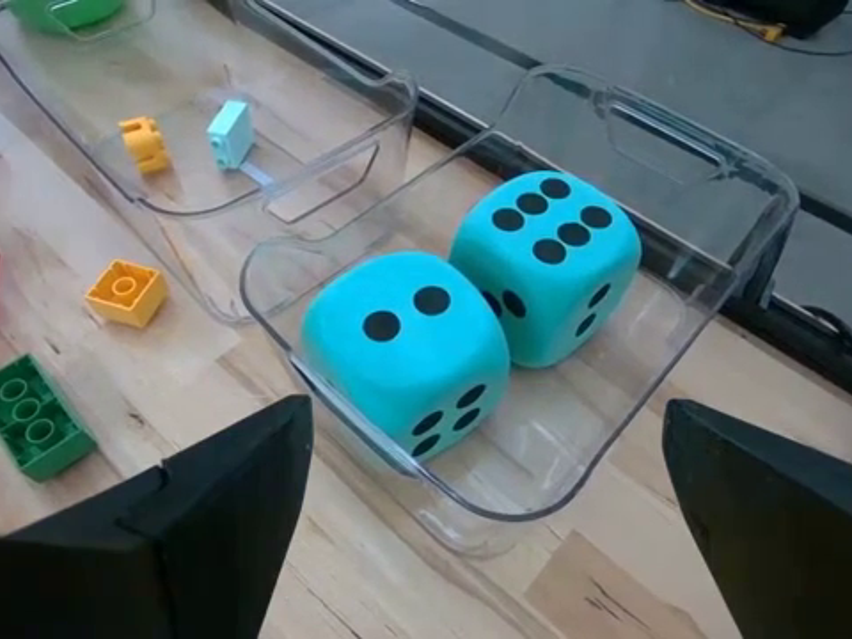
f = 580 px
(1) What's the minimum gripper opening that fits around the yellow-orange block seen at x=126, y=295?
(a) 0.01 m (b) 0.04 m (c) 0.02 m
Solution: b
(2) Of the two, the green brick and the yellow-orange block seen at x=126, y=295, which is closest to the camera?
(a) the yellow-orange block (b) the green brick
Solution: b
